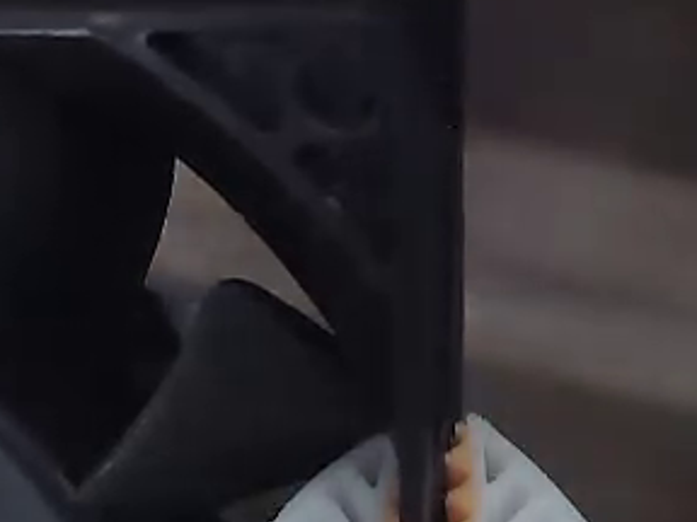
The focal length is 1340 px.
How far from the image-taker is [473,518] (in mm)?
126

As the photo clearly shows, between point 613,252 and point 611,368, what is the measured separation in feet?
0.061

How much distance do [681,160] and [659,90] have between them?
0.43 inches

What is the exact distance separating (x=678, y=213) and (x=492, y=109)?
1.25 inches

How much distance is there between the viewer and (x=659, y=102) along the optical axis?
0.190 m

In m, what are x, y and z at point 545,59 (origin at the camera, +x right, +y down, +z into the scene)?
(0.029, -0.030, 0.193)

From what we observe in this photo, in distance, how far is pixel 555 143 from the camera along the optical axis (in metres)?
0.196

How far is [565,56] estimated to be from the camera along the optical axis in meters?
0.192

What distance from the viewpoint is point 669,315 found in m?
0.198

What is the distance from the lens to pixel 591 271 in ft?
0.654

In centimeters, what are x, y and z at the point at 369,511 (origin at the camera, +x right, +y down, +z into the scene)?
(0.2, 2.4, 12.8)

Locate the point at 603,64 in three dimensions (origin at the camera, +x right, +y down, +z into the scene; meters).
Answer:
(0.037, -0.029, 0.191)

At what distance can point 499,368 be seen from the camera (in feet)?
0.678

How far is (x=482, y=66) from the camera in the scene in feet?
0.639

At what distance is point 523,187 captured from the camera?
0.199m
